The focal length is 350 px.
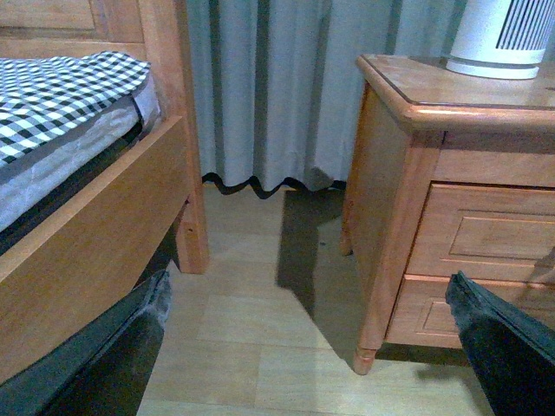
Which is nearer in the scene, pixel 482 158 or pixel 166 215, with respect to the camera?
pixel 482 158

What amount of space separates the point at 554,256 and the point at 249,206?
0.83 m

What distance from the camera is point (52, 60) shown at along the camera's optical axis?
0.50 metres

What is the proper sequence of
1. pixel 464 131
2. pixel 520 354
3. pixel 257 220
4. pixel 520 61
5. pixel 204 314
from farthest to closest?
pixel 257 220, pixel 204 314, pixel 520 61, pixel 464 131, pixel 520 354

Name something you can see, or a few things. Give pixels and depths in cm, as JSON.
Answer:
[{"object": "nightstand", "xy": [391, 174], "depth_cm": 45.0}]

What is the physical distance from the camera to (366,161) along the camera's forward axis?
0.61m

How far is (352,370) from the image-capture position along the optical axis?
0.63 meters

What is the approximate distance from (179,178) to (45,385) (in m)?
0.56

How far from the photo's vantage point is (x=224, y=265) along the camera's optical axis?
879 millimetres

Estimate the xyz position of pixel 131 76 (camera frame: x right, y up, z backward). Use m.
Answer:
(-0.204, 0.191, -0.482)

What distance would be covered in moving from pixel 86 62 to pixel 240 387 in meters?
0.57

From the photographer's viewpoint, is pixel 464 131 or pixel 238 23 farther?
pixel 238 23

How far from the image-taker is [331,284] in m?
0.83

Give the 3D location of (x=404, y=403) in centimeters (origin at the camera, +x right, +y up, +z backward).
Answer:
(21.5, -32.2, -57.9)

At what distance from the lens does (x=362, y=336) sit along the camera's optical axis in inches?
22.39

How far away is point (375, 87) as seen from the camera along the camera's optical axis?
1.608 ft

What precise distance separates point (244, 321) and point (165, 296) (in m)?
0.66

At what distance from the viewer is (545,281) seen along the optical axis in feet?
1.51
